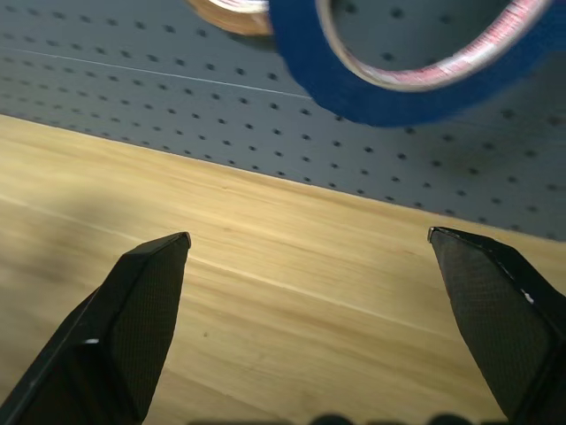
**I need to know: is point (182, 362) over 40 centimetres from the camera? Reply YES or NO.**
NO

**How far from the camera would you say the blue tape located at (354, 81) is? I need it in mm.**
146 millimetres

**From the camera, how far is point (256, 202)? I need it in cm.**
32.3 centimetres

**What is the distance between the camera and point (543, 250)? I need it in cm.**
28.0 centimetres

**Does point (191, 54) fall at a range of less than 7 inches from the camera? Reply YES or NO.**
NO

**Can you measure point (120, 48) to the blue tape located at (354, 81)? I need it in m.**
0.205 metres

